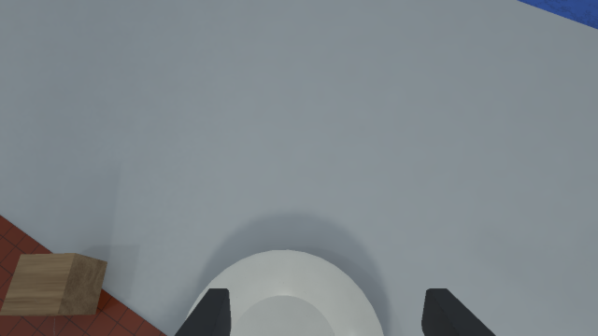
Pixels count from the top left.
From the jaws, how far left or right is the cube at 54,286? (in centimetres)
18.3 to the left
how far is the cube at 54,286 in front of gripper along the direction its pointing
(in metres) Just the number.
0.105
